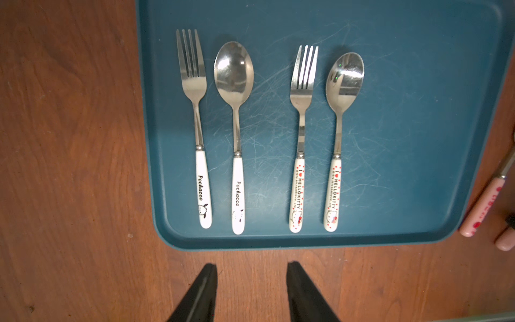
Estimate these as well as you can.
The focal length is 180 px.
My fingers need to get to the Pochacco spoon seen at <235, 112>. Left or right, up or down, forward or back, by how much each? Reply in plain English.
19 mm to the left, 49 mm up and 122 mm forward, gripper frame.
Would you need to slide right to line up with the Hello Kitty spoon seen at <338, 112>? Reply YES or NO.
YES.
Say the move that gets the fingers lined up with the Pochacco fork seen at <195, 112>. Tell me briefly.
Correction is 59 mm to the left and 50 mm up.
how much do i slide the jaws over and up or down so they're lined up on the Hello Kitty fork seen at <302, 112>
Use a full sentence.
51 mm to the right and 48 mm up should do it.
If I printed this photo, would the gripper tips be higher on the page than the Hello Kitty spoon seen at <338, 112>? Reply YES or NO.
NO.
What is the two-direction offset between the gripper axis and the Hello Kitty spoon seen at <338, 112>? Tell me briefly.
Shift 89 mm to the right and 47 mm up.
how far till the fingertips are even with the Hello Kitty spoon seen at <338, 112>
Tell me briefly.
That'd be 131 mm.
